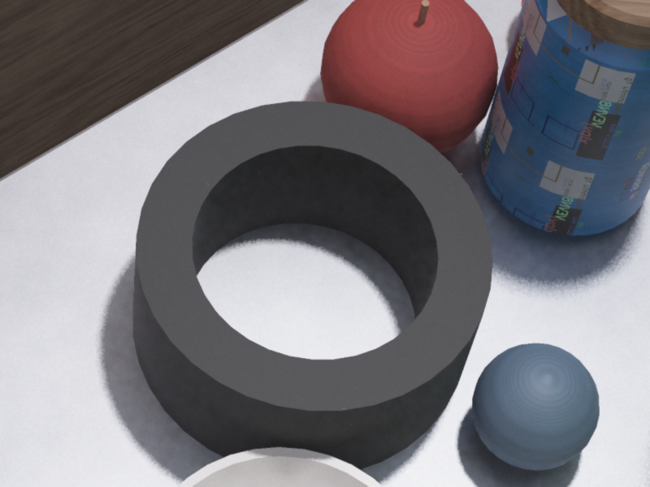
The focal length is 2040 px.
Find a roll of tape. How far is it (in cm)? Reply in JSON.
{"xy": [331, 189], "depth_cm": 66.7}
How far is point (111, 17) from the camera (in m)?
1.12
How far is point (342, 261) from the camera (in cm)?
68.1
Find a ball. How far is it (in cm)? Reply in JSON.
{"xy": [535, 406], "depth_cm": 61.8}
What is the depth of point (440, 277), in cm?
62.6
